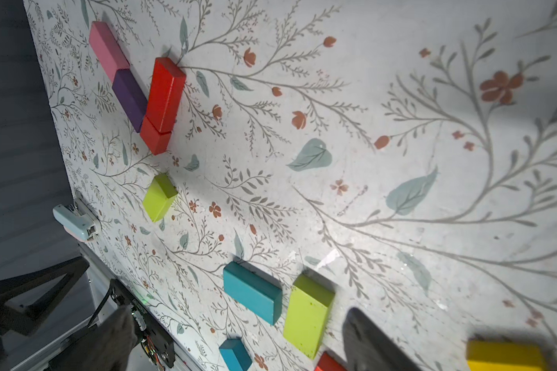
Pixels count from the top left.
**Teleop check — nudging the hand 400 mm forward, would it still be short of the purple brick?
(a) No
(b) Yes**
a

**Teleop check — nudging the hand 90 mm forward, would it still be short of the small red square block at pixel <156, 140>?
(a) No
(b) Yes**
b

**Teleop check — nudging the hand 100 mm forward, would it still be short of the pink block at pixel <112, 58>?
(a) No
(b) Yes**
b

**Point the gripper at the pink block at pixel <112, 58>: going by the camera picture, up or down?
(a) down
(b) up**
b

**Side of the pink block at pixel <112, 58> with respect to the end effector: left or right?
(a) left
(b) right**
a

**Shift needed to aim at the purple brick, excluding any forward motion?
(a) left: 123 mm; down: 34 mm
(b) left: 123 mm; up: 34 mm
(c) right: 123 mm; down: 34 mm
(d) right: 123 mm; up: 34 mm**
b

**Relative to my fingertips, how far to the side is the small red square block at pixel <156, 140>?
(a) right: 89 mm
(b) left: 89 mm**
b

